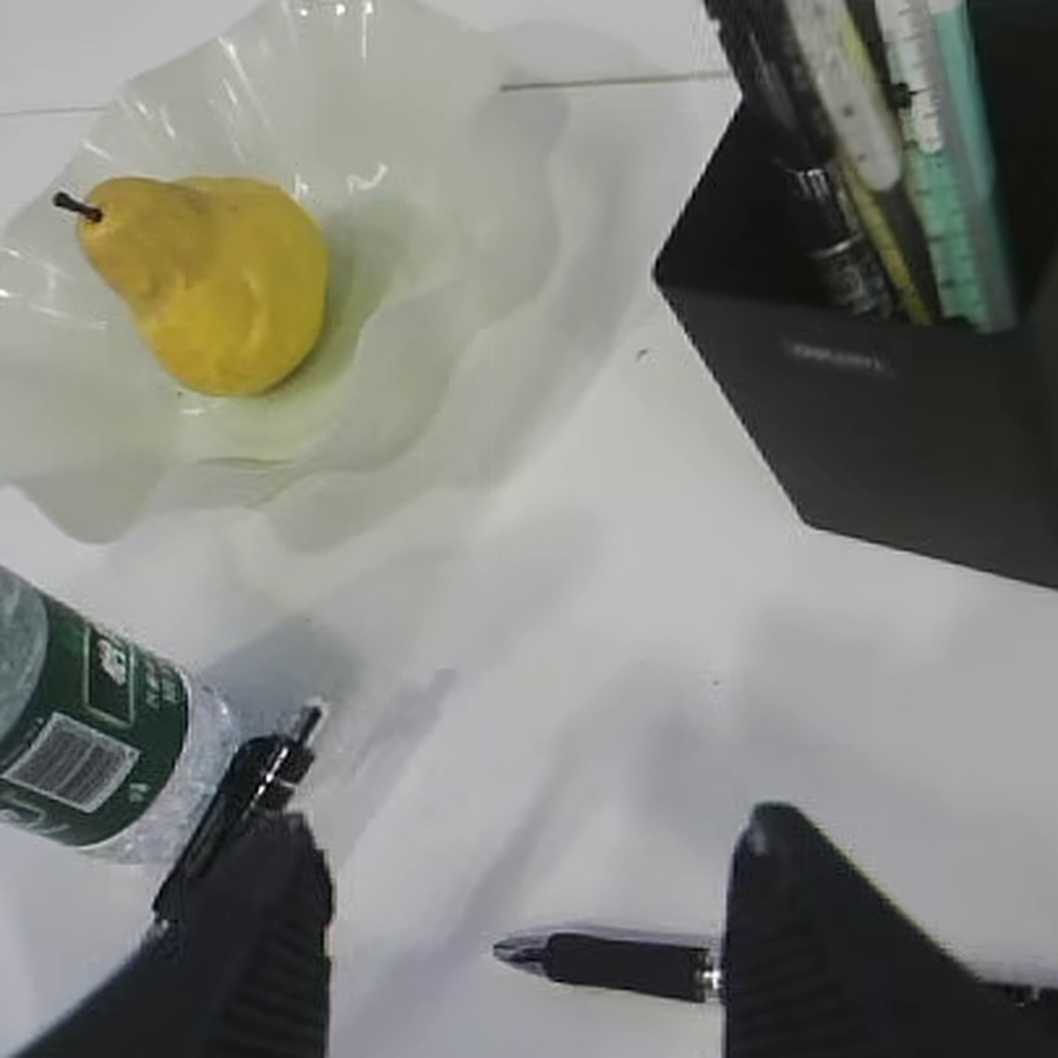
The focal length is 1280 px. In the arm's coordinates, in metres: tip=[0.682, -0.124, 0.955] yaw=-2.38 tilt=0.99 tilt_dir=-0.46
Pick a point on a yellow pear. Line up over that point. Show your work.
Yellow pear: at (218, 262)
Spot straight below the gripper: (904, 1056)
Error right in the picture ≈ -0.172 m
Error up in the picture ≈ 0.247 m
Picture right, in the arm's axes = (cos(yaw), sin(yaw)) = (cos(-2.38), sin(-2.38)) = (-0.724, -0.690)
Picture up, in the arm's axes = (-sin(yaw), cos(yaw)) = (0.690, -0.724)
Move = error right × picture right + error up × picture up = -0.172 × (-0.724, -0.690) + 0.247 × (0.690, -0.724) = (0.295, -0.060) m
Goal = tip + move = (0.682, -0.124) + (0.295, -0.060) = (0.977, -0.184) m
Distance to move = √(0.295² + (-0.060)²) = 0.301 m
Already lined up (within 0.02 m)? 0.301 ≥ 0.02, so no
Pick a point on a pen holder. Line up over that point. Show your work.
Pen holder: at (960, 445)
Spot straight below the gripper: (904, 1056)
Error right in the picture ≈ 0.039 m
Error up in the picture ≈ 0.101 m
Picture right, in the arm's axes = (cos(yaw), sin(yaw)) = (cos(-2.38), sin(-2.38)) = (-0.724, -0.690)
Picture up, in the arm's axes = (-sin(yaw), cos(yaw)) = (0.690, -0.724)
Move = error right × picture right + error up × picture up = 0.039 × (-0.724, -0.690) + 0.101 × (0.690, -0.724) = (0.041, -0.100) m
Goal = tip + move = (0.682, -0.124) + (0.041, -0.100) = (0.723, -0.224) m
Distance to move = √(0.041² + (-0.100)²) = 0.108 m
Already lined up (within 0.02 m)? 0.108 ≥ 0.02, so no
